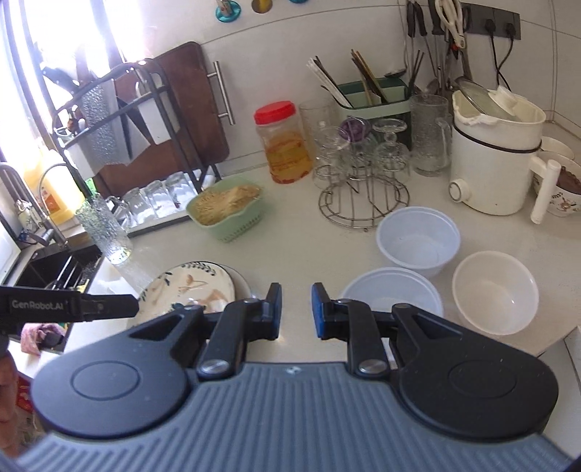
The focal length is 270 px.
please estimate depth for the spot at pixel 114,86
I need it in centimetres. It's roughly 37.9 centimetres from the lens.
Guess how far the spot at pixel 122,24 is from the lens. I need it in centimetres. Its depth is about 41.1 centimetres.
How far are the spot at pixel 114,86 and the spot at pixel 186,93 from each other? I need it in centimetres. That's roughly 17.0 centimetres.
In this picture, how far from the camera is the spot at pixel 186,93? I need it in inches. Close to 20.0 inches.
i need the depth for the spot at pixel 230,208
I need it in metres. Roughly 0.437 metres.
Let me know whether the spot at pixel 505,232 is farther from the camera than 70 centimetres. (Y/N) N
